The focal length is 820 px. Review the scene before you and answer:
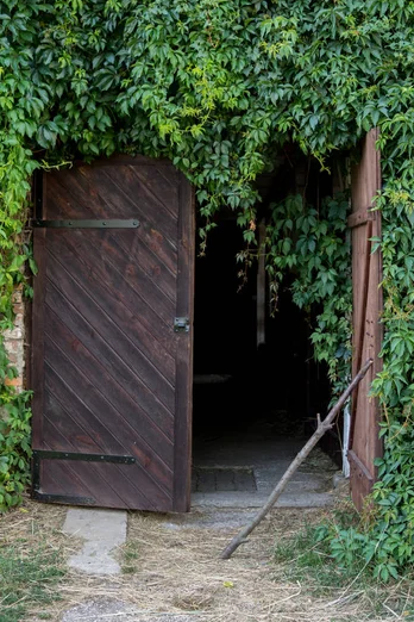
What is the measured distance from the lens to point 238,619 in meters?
3.82

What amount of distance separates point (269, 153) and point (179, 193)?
0.61 m

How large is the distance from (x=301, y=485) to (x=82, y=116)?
2876mm

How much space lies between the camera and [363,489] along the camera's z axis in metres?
4.51

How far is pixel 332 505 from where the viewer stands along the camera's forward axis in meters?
5.24

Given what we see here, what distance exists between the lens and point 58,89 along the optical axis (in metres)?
4.85

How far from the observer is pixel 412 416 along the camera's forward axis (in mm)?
4368

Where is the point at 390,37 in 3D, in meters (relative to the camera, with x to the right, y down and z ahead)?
(1.02, -1.52, 4.59)

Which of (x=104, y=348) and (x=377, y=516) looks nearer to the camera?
(x=377, y=516)

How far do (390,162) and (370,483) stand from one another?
68.6 inches

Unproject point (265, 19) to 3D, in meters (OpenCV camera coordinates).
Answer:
(0.34, -1.66, 4.68)

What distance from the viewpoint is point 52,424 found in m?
5.23

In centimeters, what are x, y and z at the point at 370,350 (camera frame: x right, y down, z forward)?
(91, 22, 459)

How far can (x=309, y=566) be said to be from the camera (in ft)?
14.2

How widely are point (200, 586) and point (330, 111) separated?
2.68 m

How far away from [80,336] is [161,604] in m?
1.88

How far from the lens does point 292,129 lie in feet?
16.2

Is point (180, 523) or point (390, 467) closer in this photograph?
point (390, 467)

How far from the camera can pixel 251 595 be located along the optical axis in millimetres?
4091

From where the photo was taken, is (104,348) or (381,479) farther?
(104,348)

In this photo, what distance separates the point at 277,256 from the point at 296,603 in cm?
221
